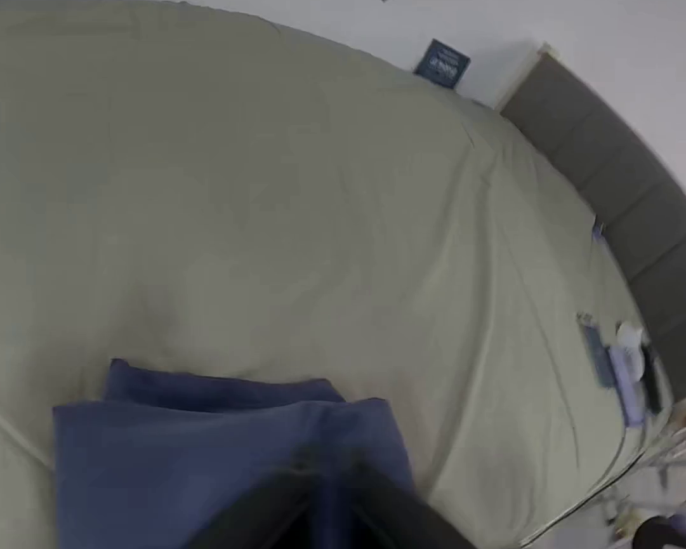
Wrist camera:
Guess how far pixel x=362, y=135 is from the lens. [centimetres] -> 58.7 cm.
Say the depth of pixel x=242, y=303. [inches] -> 11.7 in.
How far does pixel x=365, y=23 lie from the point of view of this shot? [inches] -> 36.8 in.
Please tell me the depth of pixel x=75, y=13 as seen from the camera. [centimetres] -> 45.4 cm.
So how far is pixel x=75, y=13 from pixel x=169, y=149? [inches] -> 20.2 in.
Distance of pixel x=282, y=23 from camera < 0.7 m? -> No.
